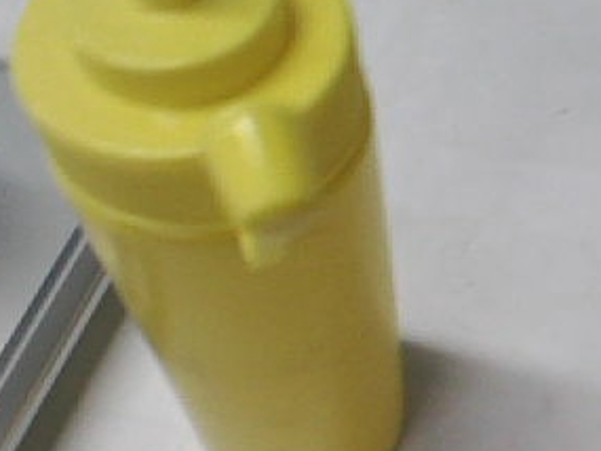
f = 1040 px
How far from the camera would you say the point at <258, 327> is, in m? Around 0.215 m.
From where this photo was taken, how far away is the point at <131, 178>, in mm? Around 178 mm.
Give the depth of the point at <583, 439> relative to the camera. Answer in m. Around 0.304 m.
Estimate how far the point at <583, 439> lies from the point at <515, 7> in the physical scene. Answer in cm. Around 18.8 cm.
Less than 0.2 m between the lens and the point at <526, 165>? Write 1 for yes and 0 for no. 0
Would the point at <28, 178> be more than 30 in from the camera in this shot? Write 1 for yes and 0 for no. 0
